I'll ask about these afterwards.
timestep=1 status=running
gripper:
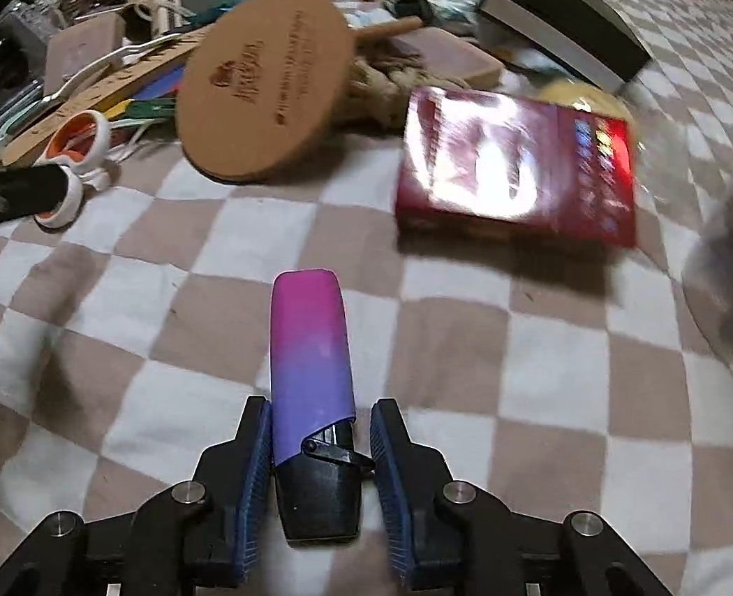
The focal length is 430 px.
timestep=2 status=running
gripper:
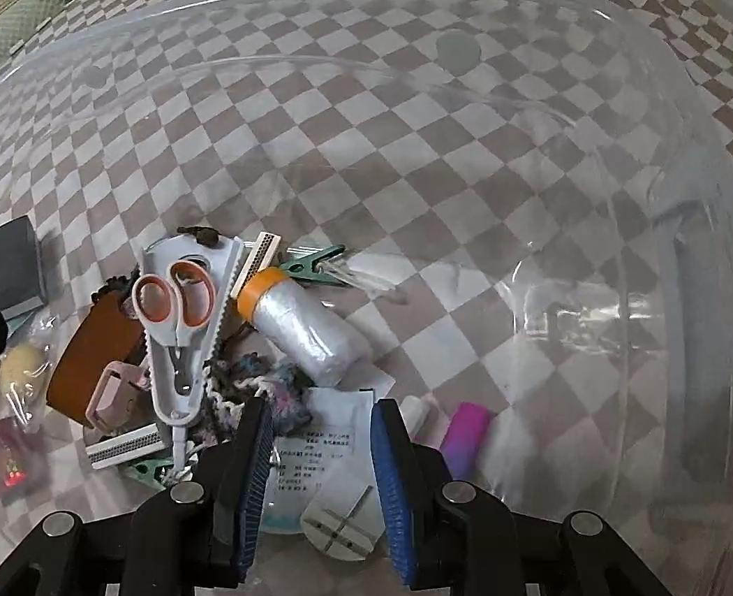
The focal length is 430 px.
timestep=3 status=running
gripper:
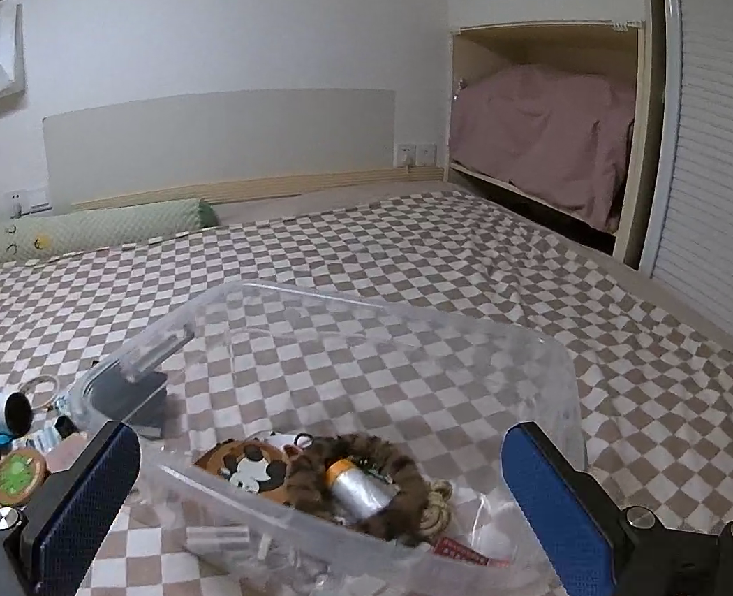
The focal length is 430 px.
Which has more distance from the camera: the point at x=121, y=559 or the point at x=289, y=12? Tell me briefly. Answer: The point at x=289, y=12 is farther.
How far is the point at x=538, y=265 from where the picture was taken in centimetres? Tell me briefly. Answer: The point at x=538, y=265 sits about 98.1 centimeters away.
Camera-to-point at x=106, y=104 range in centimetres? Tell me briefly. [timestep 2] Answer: It's roughly 44.2 centimeters from the lens.
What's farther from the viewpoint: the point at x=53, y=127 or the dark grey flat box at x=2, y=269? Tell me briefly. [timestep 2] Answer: I think the point at x=53, y=127.
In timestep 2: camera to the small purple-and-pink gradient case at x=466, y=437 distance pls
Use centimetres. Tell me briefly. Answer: Roughly 24.8 centimeters from the viewpoint.
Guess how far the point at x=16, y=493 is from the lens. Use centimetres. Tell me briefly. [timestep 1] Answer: The camera is 9.8 centimeters from the point at x=16, y=493.
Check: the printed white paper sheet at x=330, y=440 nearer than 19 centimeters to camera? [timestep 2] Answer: No
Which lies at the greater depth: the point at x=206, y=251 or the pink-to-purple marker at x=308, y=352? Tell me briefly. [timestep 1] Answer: The point at x=206, y=251.
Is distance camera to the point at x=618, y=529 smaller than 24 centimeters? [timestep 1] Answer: Yes
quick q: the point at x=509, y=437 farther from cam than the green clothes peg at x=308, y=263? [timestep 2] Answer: No
